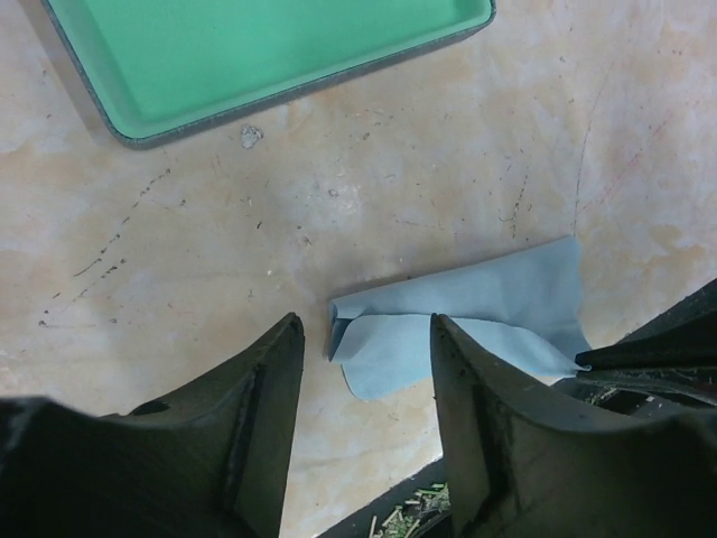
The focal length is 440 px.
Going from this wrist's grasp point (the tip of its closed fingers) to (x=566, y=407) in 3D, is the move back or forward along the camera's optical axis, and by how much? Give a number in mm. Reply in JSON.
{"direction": "back", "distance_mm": 76}

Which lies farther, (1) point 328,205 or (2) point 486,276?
(2) point 486,276

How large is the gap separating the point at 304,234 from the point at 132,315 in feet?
0.229

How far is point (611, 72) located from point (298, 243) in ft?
0.640

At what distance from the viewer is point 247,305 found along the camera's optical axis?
0.560ft

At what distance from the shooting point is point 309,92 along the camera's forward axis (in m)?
0.175

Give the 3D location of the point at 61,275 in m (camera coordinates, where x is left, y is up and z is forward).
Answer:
(0.103, -0.002, 0.147)

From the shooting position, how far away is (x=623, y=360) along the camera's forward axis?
0.179m

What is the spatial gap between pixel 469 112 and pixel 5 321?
0.199 m

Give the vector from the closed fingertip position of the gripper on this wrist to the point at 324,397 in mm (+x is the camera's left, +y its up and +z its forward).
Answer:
(18, -35, 35)

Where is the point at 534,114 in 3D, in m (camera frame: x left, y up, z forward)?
(-0.085, 0.077, 0.217)

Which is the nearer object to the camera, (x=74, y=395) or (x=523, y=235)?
(x=74, y=395)

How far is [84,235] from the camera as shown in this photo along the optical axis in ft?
0.490

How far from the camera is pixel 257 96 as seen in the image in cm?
15.4

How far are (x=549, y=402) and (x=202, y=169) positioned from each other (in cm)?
14.0

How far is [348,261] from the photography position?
18.5 cm

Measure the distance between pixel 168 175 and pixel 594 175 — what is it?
0.209 m

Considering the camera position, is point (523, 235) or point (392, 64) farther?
point (523, 235)

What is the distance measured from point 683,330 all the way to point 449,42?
15.3 centimetres

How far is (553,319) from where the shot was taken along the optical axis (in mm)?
223

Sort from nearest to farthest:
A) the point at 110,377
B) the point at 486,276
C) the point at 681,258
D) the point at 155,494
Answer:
the point at 155,494, the point at 110,377, the point at 486,276, the point at 681,258

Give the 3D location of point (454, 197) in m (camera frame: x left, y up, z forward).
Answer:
(-0.042, 0.033, 0.202)

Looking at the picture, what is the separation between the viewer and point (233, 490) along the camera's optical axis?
0.074 meters

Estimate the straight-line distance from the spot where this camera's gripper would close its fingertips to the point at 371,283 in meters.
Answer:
0.042

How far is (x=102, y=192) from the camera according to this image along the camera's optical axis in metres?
0.151

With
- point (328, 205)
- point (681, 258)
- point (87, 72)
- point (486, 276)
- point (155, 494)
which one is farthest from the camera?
point (681, 258)

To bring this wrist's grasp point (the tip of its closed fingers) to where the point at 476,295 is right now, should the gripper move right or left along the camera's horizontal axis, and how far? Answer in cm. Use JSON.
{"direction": "right", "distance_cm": 5.2}
